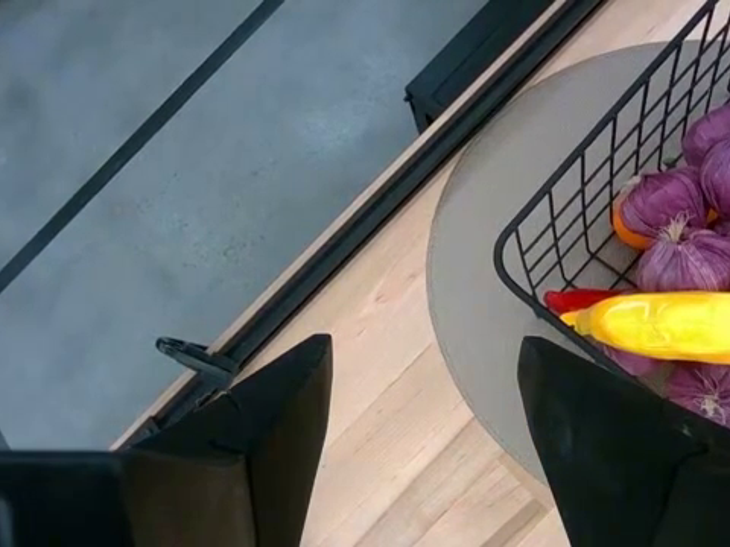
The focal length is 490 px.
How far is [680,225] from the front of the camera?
0.908 feet

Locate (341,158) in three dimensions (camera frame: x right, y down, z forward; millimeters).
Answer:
(-62, -311, 1342)

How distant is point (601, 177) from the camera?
39.4 centimetres

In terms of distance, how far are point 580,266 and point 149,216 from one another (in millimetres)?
1353

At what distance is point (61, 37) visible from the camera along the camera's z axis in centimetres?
183.4

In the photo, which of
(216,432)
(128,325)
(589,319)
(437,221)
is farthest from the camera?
(128,325)

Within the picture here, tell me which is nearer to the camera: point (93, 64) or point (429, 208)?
point (429, 208)

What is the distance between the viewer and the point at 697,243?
0.266 metres

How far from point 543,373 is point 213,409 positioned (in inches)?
2.26

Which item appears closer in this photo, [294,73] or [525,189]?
[525,189]

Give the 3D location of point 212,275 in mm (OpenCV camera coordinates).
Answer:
(-409, 6, 1337)

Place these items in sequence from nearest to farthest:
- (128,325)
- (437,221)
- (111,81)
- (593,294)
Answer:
1. (593,294)
2. (437,221)
3. (128,325)
4. (111,81)

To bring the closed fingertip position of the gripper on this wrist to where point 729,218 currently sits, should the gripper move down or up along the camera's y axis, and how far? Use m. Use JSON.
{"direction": "up", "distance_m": 0.052}

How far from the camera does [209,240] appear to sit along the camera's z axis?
4.508 ft

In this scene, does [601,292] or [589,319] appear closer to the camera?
[589,319]

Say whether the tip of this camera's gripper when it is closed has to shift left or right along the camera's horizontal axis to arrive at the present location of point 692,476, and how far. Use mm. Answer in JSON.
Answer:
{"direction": "right", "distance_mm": 23}

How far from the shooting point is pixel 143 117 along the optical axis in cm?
158.4

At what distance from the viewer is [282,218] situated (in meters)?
1.334

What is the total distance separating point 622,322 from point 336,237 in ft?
0.838

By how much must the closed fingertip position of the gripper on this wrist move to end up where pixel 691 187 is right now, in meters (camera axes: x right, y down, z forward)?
(0.183, -0.072, 0.179)

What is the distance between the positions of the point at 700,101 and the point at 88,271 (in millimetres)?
1525

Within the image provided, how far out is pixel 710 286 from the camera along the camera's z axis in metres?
0.255

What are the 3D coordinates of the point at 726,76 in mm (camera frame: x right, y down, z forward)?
(293, -160, 386)

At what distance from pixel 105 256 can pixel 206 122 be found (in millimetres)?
497

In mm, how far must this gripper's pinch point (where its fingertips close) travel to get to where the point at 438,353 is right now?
286

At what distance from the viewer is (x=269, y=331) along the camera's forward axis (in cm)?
43.1

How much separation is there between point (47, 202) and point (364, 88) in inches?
41.93
